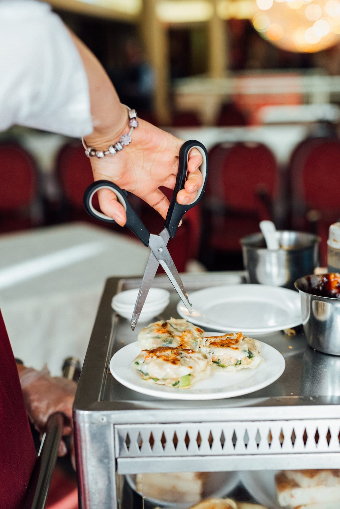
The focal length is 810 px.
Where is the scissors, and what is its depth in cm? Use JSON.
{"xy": [164, 234], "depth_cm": 94.7}
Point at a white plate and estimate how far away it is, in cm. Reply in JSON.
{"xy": [203, 386], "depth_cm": 83.0}
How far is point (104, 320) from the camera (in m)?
1.038
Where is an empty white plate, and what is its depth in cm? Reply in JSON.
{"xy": [244, 309], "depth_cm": 104.7}
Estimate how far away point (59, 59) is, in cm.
76.8
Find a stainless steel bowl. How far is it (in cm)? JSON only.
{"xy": [281, 258], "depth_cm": 109.4}
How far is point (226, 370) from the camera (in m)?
0.858
